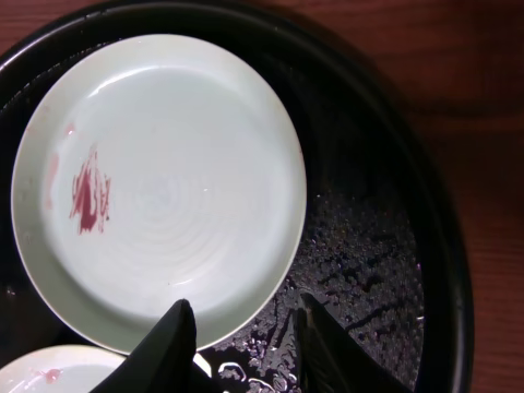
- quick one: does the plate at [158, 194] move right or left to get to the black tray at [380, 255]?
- right
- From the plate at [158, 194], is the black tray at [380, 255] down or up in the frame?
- down
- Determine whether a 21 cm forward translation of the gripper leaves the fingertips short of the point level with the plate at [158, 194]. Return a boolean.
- false
